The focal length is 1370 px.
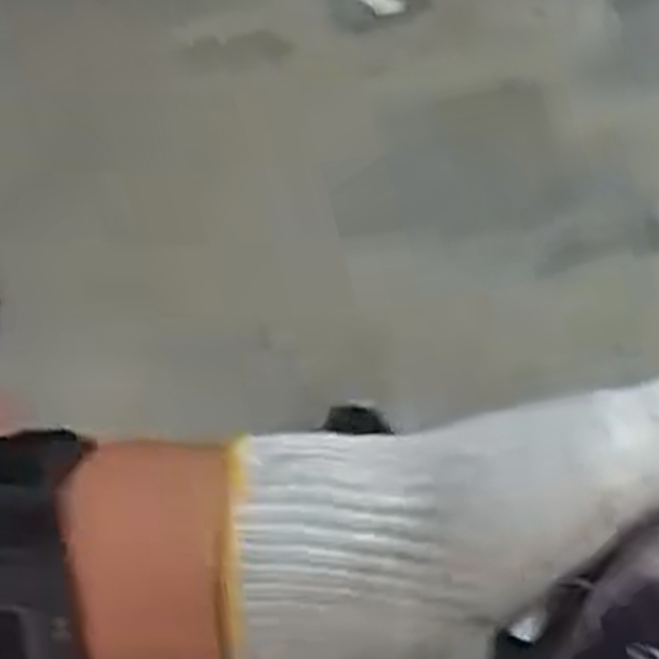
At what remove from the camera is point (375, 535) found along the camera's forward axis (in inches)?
13.62

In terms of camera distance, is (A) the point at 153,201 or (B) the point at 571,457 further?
(A) the point at 153,201

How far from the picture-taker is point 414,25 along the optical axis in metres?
1.264

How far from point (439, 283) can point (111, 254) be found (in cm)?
29.3

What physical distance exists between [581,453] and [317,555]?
74 mm

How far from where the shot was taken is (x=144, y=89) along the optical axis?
45.99 inches

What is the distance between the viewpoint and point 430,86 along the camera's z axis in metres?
1.252

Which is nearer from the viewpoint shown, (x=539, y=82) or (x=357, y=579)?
(x=357, y=579)

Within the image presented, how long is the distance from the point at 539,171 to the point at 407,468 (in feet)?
2.998

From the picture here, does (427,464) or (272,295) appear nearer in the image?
(427,464)

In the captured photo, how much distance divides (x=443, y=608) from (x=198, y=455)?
81 millimetres

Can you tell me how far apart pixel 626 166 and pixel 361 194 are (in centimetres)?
23.1

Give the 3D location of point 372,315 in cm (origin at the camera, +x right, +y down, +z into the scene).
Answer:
(3.9, -1.2, 124.1)

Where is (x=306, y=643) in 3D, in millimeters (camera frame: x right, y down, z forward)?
(-6, 83, 358)

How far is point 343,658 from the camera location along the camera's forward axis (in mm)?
356

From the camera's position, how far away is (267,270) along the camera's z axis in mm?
1220

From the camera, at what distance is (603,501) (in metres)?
0.332

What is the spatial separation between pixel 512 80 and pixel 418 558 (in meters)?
0.957

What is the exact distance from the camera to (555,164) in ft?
4.030

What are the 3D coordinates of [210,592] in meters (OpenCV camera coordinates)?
(-0.032, 0.070, 0.365)

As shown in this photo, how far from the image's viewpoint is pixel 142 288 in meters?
1.241
